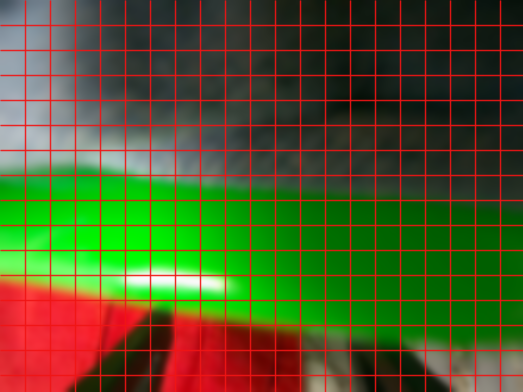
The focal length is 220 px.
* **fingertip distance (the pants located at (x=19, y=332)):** 16.0 centimeters
